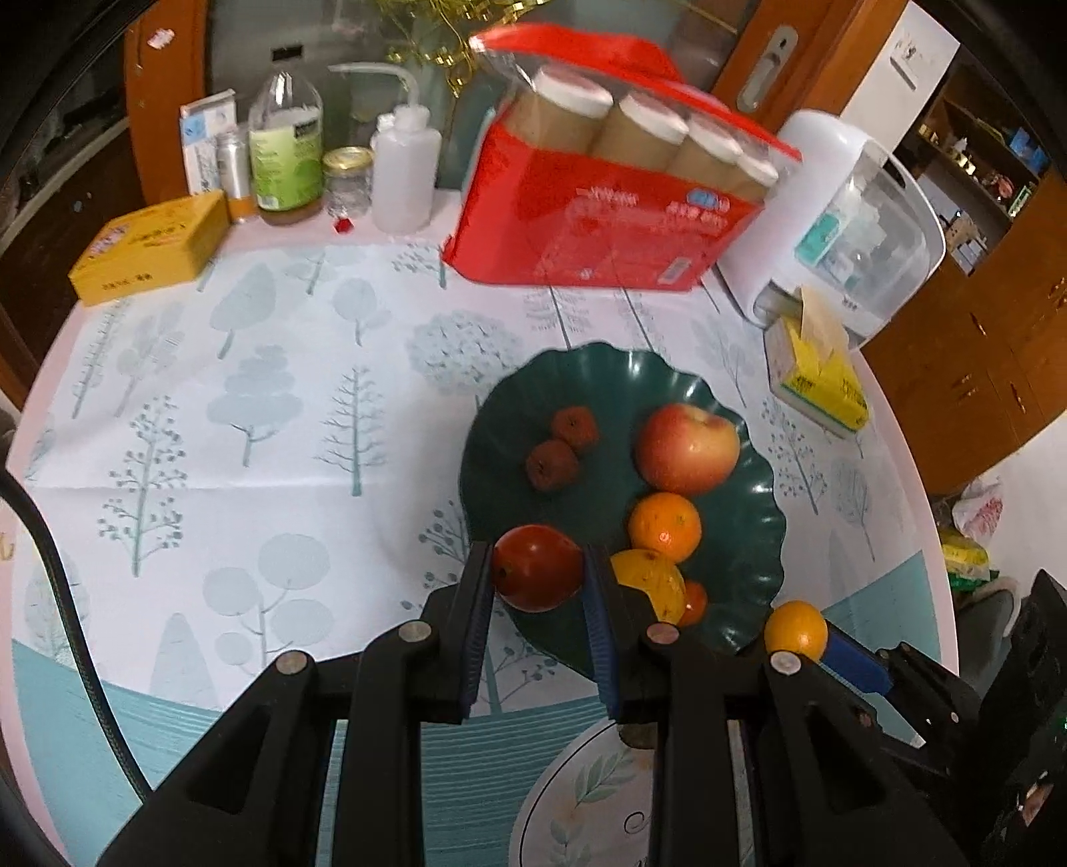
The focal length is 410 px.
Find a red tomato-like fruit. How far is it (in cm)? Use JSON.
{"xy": [537, 574], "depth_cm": 11.1}
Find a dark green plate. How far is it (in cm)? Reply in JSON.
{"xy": [754, 534], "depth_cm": 27.3}
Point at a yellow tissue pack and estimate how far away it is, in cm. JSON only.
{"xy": [817, 377], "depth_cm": 34.6}
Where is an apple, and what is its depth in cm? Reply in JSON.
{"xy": [687, 447], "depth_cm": 23.4}
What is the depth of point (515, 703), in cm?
19.6
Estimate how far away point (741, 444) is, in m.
0.30
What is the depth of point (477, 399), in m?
0.28
